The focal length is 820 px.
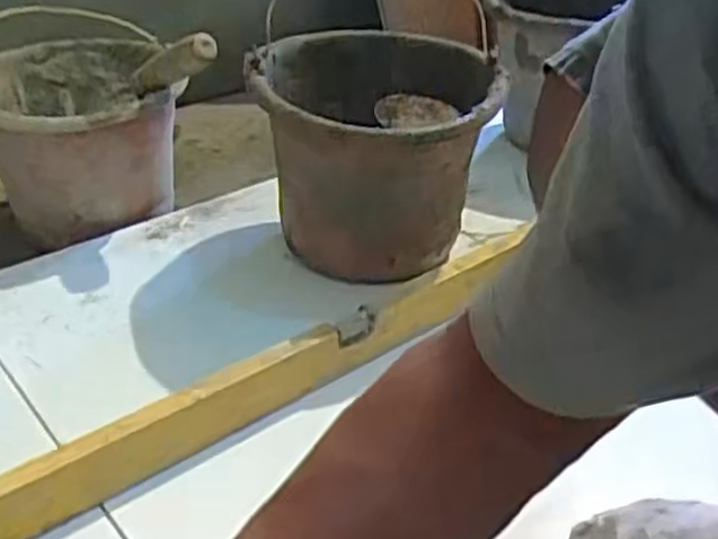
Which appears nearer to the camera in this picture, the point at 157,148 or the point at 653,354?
the point at 653,354

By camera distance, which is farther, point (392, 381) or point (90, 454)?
point (90, 454)

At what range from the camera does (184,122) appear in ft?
4.46

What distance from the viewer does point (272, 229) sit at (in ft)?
3.13

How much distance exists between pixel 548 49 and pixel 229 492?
2.388 feet

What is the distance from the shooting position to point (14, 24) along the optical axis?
1.07 m

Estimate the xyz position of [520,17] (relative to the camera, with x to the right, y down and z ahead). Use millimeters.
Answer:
(198, -310, 1019)

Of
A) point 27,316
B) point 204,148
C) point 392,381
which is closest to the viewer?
point 392,381

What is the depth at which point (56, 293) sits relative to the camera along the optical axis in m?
0.85

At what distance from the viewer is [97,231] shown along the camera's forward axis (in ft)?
3.23

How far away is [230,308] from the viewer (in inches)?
33.14

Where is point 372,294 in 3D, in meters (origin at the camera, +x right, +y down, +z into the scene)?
(0.014, 0.027, 0.862)

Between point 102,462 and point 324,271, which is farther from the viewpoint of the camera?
point 324,271

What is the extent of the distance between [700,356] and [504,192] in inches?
30.93

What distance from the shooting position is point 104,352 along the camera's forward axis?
77.3 centimetres

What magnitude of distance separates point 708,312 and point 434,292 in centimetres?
49.3

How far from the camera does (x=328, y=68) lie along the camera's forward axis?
0.91 metres

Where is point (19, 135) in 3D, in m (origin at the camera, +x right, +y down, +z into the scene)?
(-0.368, -0.145, 0.882)

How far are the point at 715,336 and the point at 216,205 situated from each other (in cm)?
80.9

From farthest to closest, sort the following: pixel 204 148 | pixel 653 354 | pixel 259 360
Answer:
pixel 204 148 → pixel 259 360 → pixel 653 354

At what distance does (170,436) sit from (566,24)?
27.95 inches

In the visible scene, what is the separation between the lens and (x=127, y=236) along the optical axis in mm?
961

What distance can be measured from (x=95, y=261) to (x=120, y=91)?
29.2 centimetres
